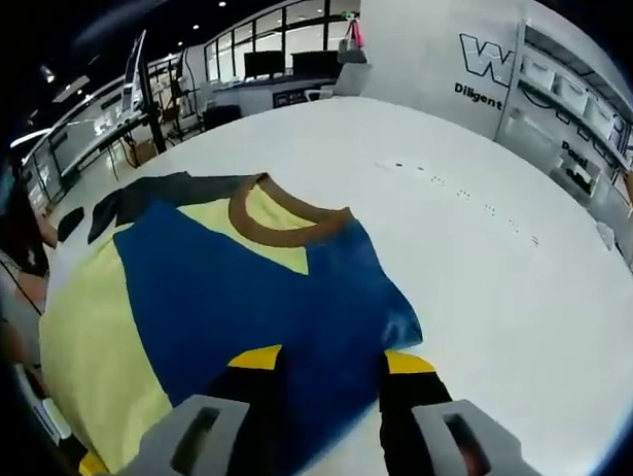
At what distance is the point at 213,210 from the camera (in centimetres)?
21.3

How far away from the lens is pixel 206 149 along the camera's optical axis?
14.39 inches

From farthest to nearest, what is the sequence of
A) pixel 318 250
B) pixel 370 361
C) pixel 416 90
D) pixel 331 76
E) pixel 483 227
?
pixel 331 76 > pixel 416 90 > pixel 483 227 > pixel 318 250 > pixel 370 361

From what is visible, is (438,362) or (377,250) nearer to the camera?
(438,362)

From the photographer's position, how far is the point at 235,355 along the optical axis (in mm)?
112

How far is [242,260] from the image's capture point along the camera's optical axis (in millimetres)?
165

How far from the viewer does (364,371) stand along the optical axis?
0.10m

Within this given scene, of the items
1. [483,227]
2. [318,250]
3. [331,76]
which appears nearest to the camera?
[318,250]

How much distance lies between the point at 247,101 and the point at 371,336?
2.42m

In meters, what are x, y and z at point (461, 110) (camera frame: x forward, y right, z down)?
(1.619, 1.487, -1.376)

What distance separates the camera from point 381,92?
2.08m

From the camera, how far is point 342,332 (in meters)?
0.12

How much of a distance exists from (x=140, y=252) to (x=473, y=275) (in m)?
0.32

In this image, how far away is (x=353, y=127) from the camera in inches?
16.60

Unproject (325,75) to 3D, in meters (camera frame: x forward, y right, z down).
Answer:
(2.085, 0.081, -1.956)

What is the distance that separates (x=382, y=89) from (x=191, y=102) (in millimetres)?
3210

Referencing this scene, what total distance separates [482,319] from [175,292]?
24.1 centimetres

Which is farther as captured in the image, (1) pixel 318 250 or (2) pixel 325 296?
(1) pixel 318 250

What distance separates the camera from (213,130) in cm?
47.8

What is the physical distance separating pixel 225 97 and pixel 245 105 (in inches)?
16.45

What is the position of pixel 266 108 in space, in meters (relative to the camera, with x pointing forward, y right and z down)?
(1.800, -0.497, -1.251)

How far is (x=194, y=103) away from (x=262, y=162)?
4099 mm
